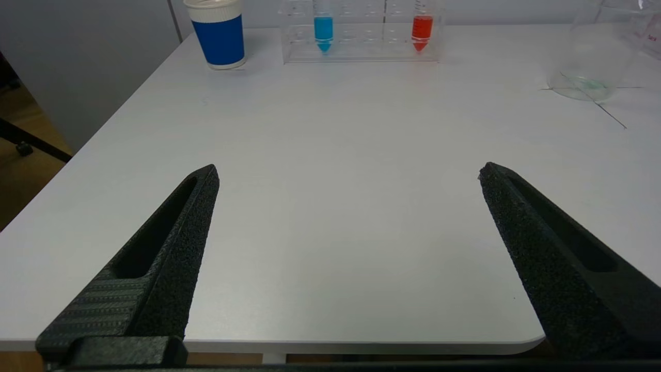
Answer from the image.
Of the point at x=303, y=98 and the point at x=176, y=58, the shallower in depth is the point at x=303, y=98.
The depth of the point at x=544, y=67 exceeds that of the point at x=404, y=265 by 24.7 cm.
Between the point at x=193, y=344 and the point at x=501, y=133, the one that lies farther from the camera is the point at x=501, y=133.
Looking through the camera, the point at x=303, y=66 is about 52.0 cm away.
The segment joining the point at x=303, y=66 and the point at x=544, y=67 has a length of 36.6 cm.
